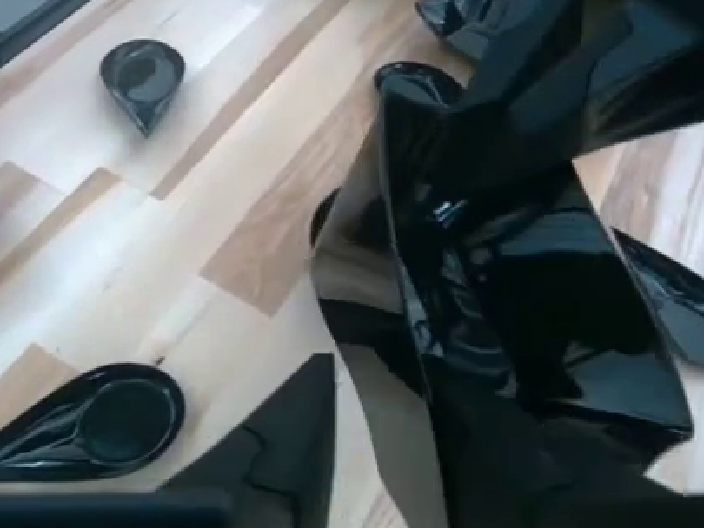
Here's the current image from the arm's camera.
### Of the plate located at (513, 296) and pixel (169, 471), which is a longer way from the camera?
pixel (169, 471)

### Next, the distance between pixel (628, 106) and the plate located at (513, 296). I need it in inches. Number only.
2.0

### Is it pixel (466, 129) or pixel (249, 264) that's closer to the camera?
pixel (466, 129)

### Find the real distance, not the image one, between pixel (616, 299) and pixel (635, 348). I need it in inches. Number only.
0.5

